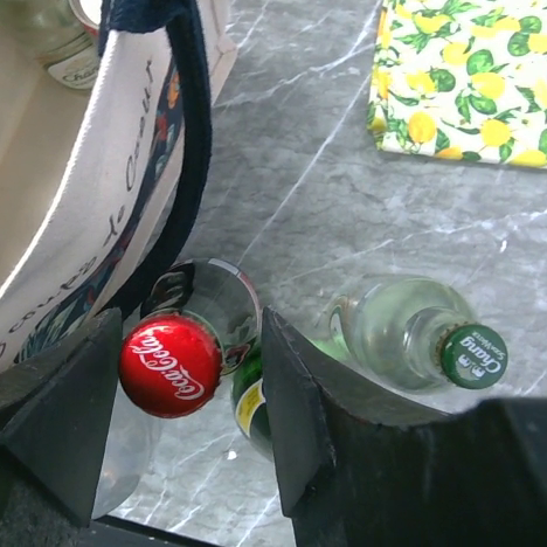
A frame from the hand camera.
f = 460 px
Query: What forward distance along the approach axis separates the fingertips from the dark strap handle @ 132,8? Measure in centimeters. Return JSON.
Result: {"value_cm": 4}
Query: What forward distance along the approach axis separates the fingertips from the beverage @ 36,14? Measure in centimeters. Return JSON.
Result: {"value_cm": 18}
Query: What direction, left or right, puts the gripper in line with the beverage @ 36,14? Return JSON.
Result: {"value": "left"}
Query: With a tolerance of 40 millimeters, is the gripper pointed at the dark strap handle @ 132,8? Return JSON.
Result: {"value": false}
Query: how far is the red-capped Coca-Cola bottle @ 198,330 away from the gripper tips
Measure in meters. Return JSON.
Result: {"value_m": 0.03}
